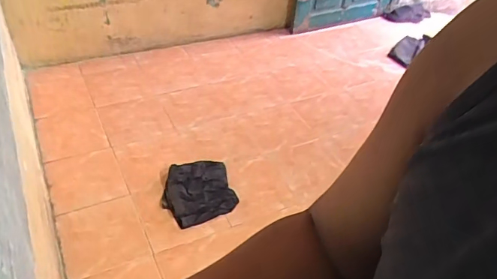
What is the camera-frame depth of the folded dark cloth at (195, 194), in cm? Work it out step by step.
Edge pixels: (161, 200), (239, 200)
Physical size parallel to the image plane ≈ 32.0 cm
Apparent size = 239 − 161 = 78 px
Focal length ≈ 450 px
Distance = focal length × physical size / apparent size = 450 × 32.0 / 78 = 184.6 cm
